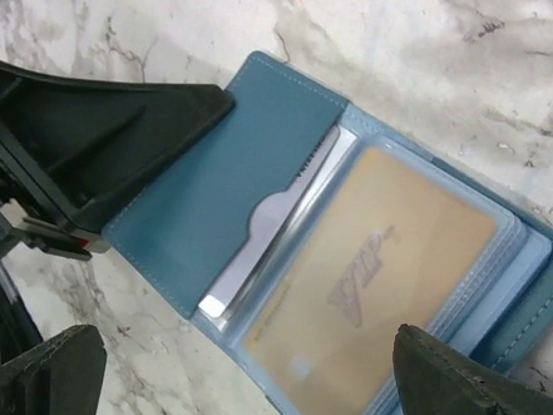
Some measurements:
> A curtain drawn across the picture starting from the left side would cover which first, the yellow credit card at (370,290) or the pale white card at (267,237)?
the pale white card
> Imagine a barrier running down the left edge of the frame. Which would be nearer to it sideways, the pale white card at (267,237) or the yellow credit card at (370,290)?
the pale white card
